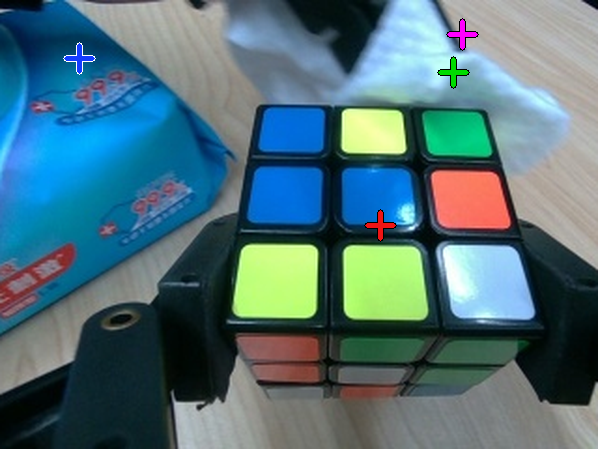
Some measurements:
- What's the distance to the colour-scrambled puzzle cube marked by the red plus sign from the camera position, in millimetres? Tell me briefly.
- Approximately 71 millimeters.
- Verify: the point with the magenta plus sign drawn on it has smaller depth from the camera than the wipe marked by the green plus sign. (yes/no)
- No
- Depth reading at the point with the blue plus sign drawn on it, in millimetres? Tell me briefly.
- Roughly 174 millimeters.
